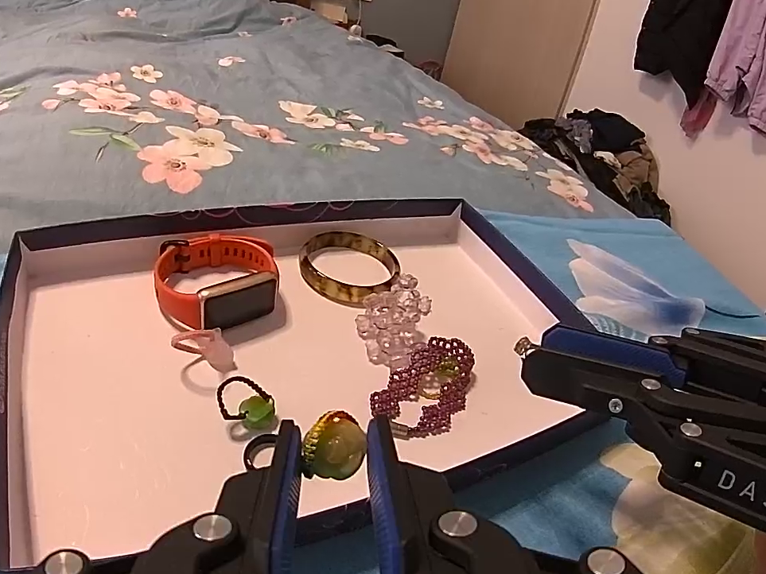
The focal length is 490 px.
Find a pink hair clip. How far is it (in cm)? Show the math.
Pixel: (195, 342)
Opposite edges: (184, 331), (234, 358)
Apparent size = √((234 − 184)² + (358 − 331)²) = 57 px
Actual size ≈ 2.6 cm
Distance from the camera = focal length × actual size / apparent size = 490 × 2.6 / 57 = 22.4 cm
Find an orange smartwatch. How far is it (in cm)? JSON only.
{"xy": [221, 306], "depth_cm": 23.0}
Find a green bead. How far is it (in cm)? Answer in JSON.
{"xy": [340, 446], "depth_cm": 12.1}
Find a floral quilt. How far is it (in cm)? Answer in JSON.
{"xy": [164, 91], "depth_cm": 70.4}
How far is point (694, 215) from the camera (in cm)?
132.5
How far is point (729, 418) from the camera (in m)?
0.108
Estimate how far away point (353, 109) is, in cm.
87.0
